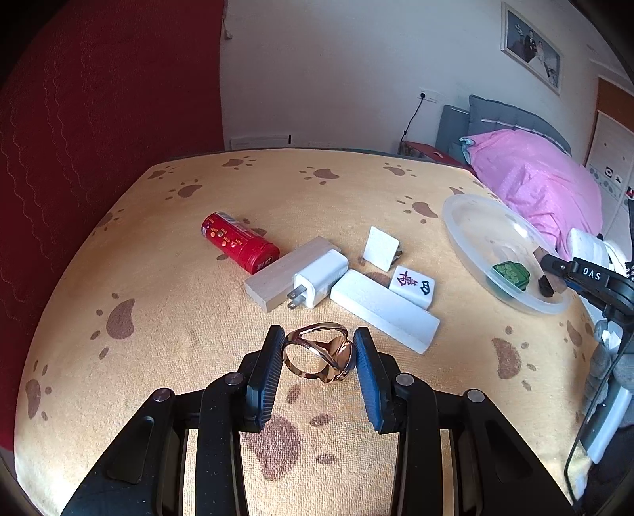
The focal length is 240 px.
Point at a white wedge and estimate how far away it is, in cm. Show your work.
Position in the image: (380, 249)
Opposite edges: (366, 241), (396, 259)
Span in pixels = sqrt((396 - 366)^2 + (259 - 241)^2) = 35 px
Real span: about 3.2 cm
Distance = focal length * real span / span in pixels = 240 * 3.2 / 35 = 21.9 cm
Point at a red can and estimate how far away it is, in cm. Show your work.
Position in the image: (239, 242)
Opposite edges: (229, 257), (248, 229)
Span in pixels = sqrt((248 - 229)^2 + (257 - 229)^2) = 34 px
Real span: about 3.1 cm
Distance = focal length * real span / span in pixels = 240 * 3.1 / 34 = 21.9 cm
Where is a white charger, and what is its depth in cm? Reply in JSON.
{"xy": [317, 280], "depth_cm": 17.9}
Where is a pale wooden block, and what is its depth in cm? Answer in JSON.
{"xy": [277, 273], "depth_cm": 19.9}
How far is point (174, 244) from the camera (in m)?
0.238
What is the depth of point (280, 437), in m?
0.124
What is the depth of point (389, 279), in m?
0.223
